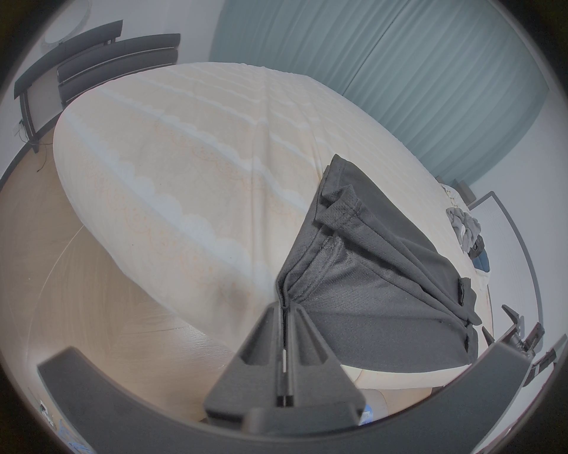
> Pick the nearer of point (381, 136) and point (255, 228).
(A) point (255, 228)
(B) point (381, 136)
A
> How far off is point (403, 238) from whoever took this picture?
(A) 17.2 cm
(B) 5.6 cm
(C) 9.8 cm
A
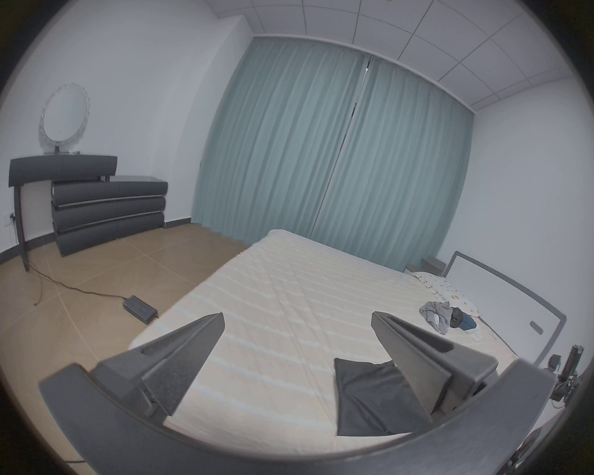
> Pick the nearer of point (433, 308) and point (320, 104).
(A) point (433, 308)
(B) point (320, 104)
A
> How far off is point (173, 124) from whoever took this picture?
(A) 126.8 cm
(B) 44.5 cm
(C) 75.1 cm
A
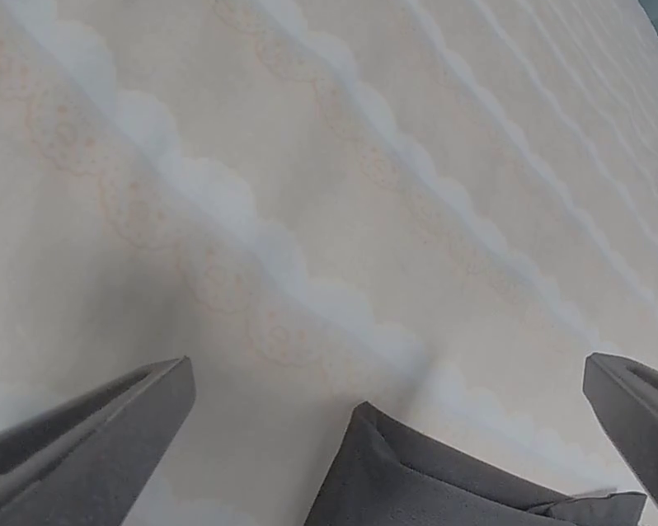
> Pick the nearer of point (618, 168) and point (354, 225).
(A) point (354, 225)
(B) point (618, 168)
A
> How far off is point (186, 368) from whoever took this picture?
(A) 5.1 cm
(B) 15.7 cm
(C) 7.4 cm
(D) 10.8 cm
D
